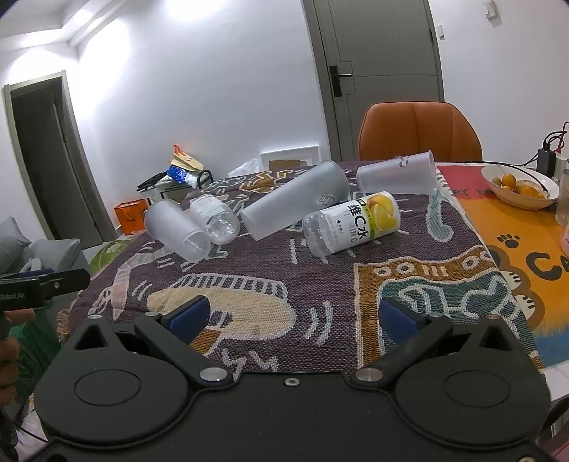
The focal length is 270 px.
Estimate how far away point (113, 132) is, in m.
2.01
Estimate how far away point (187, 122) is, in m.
1.88
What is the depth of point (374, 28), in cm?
129.7
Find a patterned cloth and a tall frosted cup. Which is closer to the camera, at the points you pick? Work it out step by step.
Patterned cloth: at (287, 310), depth ≈ 28.3 cm
Tall frosted cup: at (323, 186), depth ≈ 43.7 cm
Comparison: 28.3 < 43.7
Closer: patterned cloth
